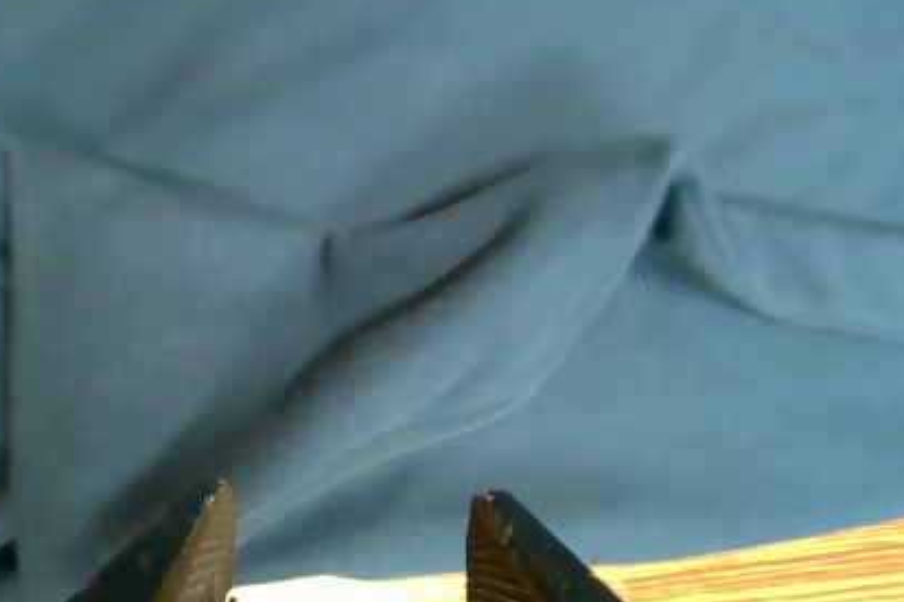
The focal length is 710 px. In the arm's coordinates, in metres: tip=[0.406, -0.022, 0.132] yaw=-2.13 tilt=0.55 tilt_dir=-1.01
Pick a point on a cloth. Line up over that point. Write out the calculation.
Cloth: pixel (381, 195)
Where the gripper would land: (244, 387)
Error right in the picture ≈ 0.046 m
Error up in the picture ≈ 0.063 m
Picture right, in the arm's axes = (cos(yaw), sin(yaw)) = (cos(-2.13), sin(-2.13)) = (-0.531, -0.848)
Picture up, in the arm's axes = (-sin(yaw), cos(yaw)) = (0.848, -0.531)
Move = error right × picture right + error up × picture up = 0.046 × (-0.531, -0.848) + 0.063 × (0.848, -0.531) = (0.029, -0.072) m
Goal = tip + move = (0.406, -0.022) + (0.029, -0.072) = (0.435, -0.094) m
Length of the move = √(0.029² + (-0.072)²) = 0.078 m
Lined up already (within 0.02 m)? 0.078 ≥ 0.02, so no
